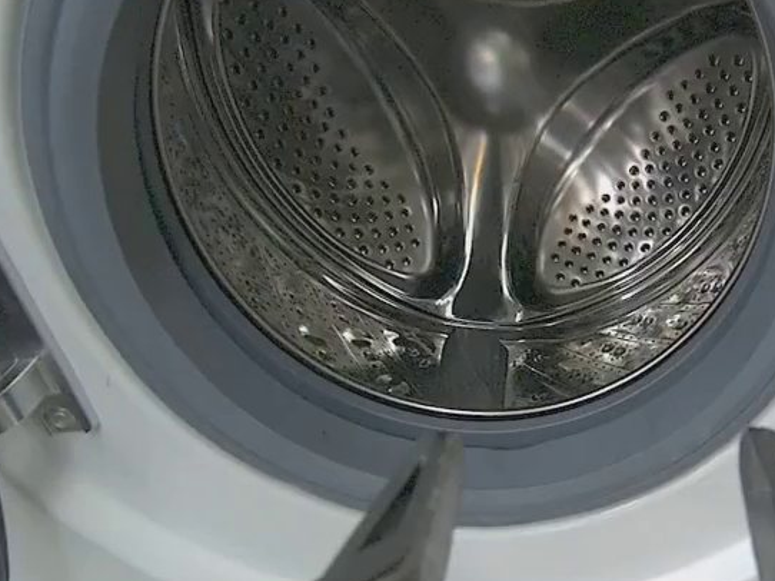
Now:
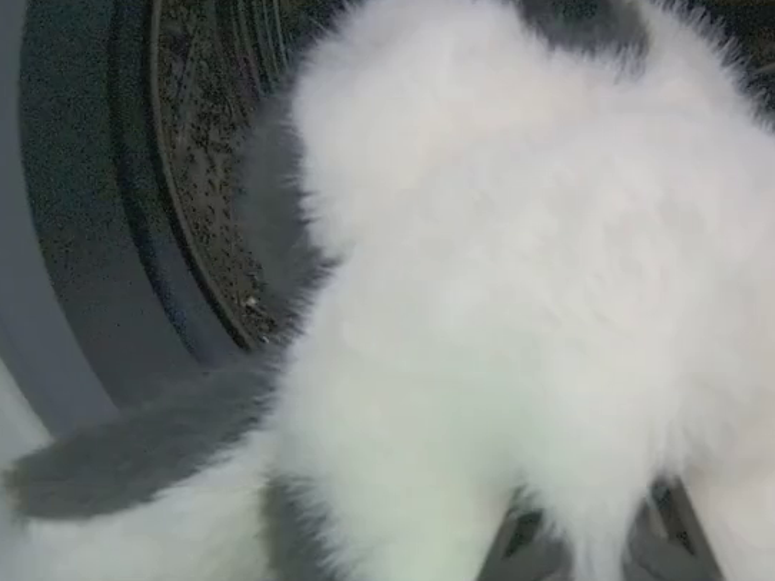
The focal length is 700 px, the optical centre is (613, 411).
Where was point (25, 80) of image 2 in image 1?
[101, 151]
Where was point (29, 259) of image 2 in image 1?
[118, 262]
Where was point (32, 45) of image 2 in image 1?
[101, 129]
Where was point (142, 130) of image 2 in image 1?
[161, 180]
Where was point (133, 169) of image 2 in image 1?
[161, 206]
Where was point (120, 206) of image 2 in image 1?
[159, 231]
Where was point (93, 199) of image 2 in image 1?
[144, 225]
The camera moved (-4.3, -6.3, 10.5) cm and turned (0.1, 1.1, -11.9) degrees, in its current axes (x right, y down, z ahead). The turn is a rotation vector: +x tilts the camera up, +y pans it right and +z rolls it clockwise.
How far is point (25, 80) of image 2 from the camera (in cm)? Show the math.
In image 1: (101, 151)
Lens distortion: too large to triangulate
Estimated depth ~ 15.0 cm
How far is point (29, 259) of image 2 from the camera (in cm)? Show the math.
In image 1: (118, 262)
Lens distortion: too large to triangulate
Estimated depth ~ 17.2 cm
